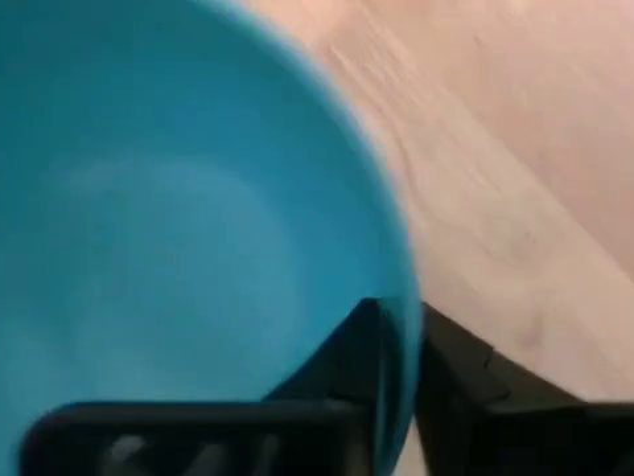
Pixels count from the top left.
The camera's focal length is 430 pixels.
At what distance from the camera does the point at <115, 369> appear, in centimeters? About 14.5 cm from the camera.
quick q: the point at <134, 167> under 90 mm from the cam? No
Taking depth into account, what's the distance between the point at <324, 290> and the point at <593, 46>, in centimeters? Looks like 14.4 cm.
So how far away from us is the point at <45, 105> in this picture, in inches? Its depth is about 5.4 in.
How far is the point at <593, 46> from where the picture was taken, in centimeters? Approximately 15.9 cm.
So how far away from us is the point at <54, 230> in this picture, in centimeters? Depth: 14.8 cm.
